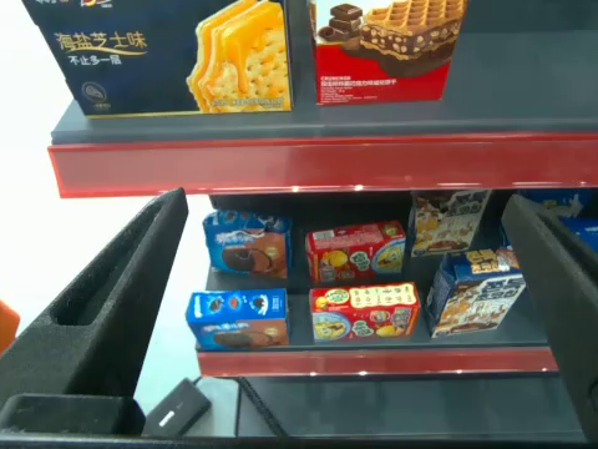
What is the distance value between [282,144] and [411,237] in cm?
36.5

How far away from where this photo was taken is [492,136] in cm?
29.1

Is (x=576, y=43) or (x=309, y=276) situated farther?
(x=309, y=276)

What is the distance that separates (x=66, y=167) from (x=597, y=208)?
0.69 m

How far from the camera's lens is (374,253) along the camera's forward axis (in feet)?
1.93

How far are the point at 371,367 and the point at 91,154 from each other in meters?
0.46

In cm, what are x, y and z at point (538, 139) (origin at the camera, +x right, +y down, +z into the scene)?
(16.9, -6.0, 29.2)

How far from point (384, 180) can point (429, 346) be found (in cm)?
35.0

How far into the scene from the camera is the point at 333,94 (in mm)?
303

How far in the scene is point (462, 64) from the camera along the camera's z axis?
34.6 cm

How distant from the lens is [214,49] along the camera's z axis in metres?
0.27

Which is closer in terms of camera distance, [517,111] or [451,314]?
[517,111]

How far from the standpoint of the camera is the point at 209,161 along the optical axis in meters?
0.30

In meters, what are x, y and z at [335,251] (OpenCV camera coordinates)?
(0.051, 0.037, 0.579)

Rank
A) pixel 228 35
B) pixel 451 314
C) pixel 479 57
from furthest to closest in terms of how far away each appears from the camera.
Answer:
pixel 451 314 → pixel 479 57 → pixel 228 35

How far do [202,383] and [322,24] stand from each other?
924mm

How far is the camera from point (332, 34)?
0.27 metres

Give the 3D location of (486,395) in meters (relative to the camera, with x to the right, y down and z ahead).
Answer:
(0.391, 0.358, 0.860)

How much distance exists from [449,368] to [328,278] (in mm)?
214

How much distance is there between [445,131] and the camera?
29.8 centimetres

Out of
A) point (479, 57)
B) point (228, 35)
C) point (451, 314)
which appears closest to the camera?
point (228, 35)

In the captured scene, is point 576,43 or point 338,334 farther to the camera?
point 338,334

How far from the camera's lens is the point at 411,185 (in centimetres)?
30.7
